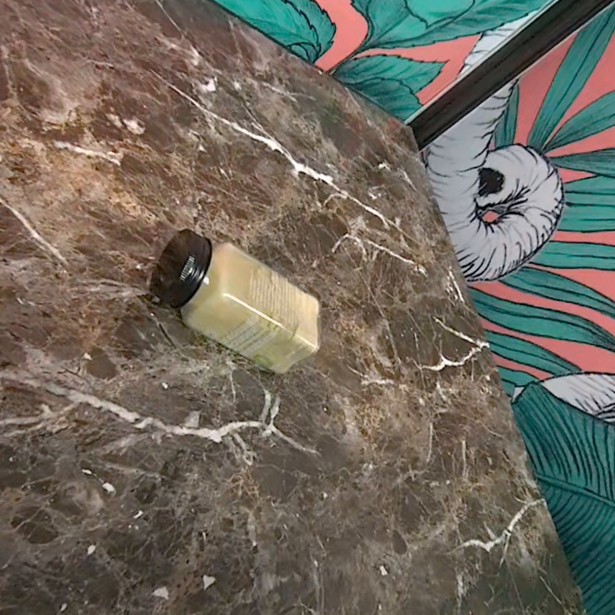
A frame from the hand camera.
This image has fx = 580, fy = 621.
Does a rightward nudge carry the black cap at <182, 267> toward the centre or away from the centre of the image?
Toward the centre.
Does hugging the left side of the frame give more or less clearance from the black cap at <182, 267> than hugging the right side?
Less.
